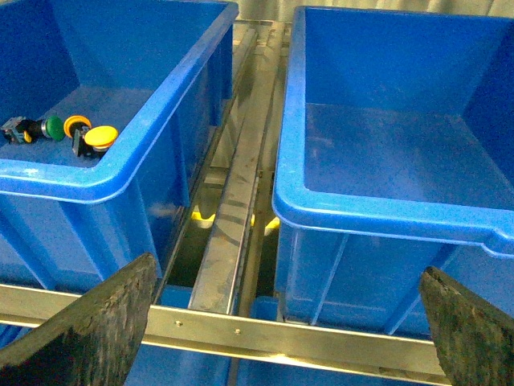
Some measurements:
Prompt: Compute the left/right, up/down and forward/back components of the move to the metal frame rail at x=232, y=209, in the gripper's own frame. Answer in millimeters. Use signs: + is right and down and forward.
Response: (-37, +130, +242)

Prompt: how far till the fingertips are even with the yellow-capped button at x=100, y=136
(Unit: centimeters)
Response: 36.5

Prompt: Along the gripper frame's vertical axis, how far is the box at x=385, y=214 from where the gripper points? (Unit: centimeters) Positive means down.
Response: +2.6

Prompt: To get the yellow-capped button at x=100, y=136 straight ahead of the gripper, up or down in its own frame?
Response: down

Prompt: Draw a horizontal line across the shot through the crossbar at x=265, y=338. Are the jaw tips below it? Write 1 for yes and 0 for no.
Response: 0

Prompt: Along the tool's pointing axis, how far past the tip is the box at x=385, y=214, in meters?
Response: 0.070

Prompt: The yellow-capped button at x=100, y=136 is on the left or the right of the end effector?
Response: left

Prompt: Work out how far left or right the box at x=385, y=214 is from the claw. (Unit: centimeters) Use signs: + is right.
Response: +6.2

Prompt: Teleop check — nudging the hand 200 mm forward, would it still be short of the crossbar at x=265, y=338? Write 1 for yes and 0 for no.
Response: 0

